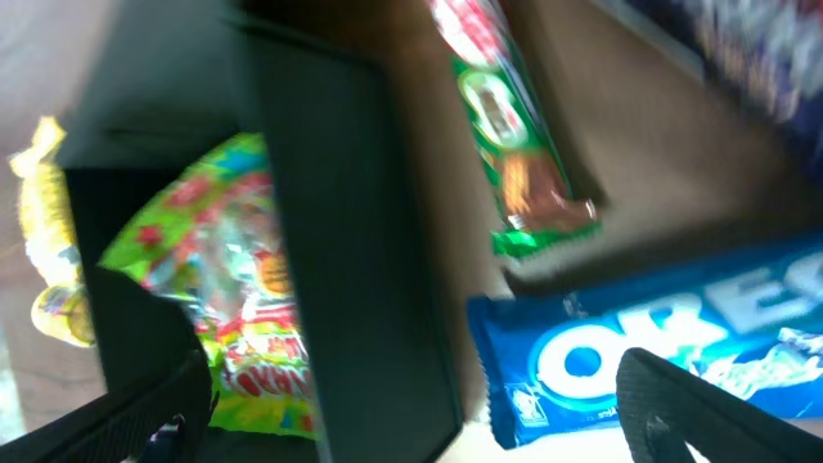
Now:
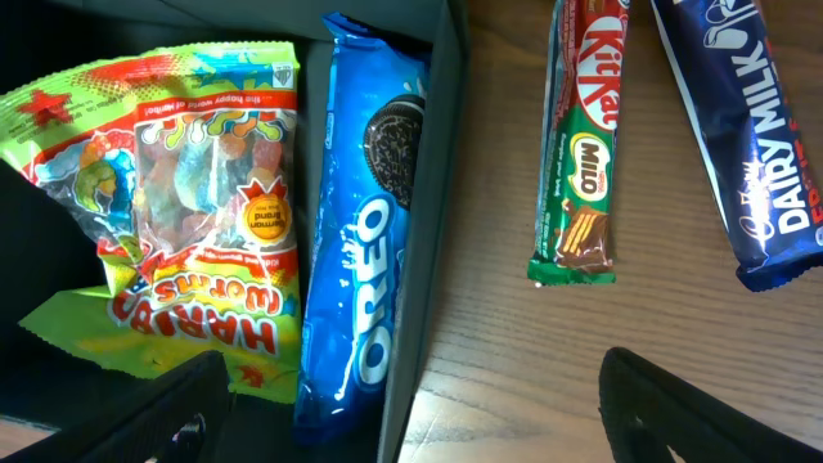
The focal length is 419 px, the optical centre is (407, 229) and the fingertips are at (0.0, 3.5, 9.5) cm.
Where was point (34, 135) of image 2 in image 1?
[146, 256]
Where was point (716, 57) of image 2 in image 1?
out of view
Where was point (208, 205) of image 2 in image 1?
[244, 274]
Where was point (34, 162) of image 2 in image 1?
[146, 274]
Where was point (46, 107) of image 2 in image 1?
[149, 235]
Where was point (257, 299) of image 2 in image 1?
[292, 349]
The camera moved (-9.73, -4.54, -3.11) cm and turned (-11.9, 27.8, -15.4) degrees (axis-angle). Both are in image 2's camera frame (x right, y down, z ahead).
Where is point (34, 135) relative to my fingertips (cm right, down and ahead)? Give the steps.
Match in image 1: (146, 256)
Lens distortion: small
Without the rotation = (146, 256) rotated by (11.9, -27.8, 15.4) degrees = (-311, -10)
Parallax in x = -311 - 34 = -345 px
Pixels from centre = -311 - 407 = -718 px
Depth = (focal length × move right - pixels from centre × move ahead) / parallax = (419 × (-9.73) - (-718) × (-3.11)) / (-345) = (-4076.87 - 2232.98) / (-345) = -6309.85 / (-345) = 18.3 cm
Right of the camera ≈ -16.5 cm
Down from the camera ≈ -4.2 cm
Offset = (right, down, depth) - fingertips = (-16.5, -4.2, 18.3) - (0.0, 3.5, 9.5) = (-16.5, -7.7, 8.8) cm
Would the fingertips close on that exact spot? no
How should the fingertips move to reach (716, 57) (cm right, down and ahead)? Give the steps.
Match in image 1: out of view, so can't triangulate
Depth by eye ≈ 15.4 cm
Right of the camera ≈ 11.5 cm
Down from the camera ≈ -6.4 cm
Offset = (right, down, depth) - fingertips = (11.5, -6.4, 15.4) - (0.0, 3.5, 9.5) = (11.5, -9.9, 5.9) cm
Would the fingertips close on that exact spot? no
